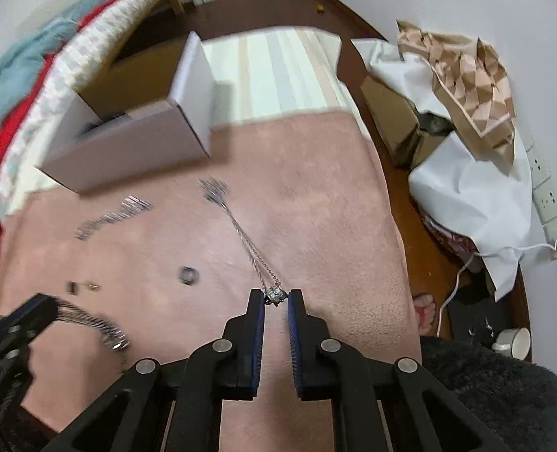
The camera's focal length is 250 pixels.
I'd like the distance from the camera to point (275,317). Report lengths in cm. 16.3
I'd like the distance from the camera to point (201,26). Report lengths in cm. 121.7
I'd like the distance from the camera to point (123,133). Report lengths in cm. 16.2
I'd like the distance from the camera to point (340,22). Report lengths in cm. 106.2
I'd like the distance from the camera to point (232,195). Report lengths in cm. 19.9
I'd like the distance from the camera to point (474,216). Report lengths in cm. 42.4
